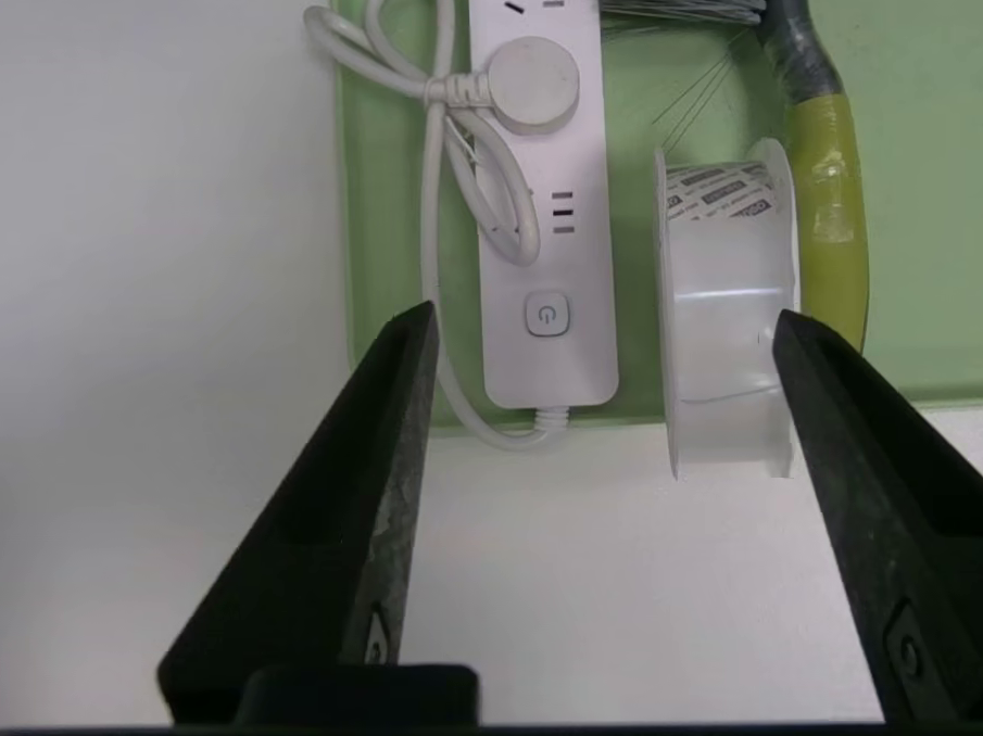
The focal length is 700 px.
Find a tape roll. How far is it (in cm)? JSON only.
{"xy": [727, 204], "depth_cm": 19.3}
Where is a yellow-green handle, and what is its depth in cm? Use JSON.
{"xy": [823, 153], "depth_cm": 24.1}
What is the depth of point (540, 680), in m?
0.284
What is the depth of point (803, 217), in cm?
24.4
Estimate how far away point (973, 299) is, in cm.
26.8
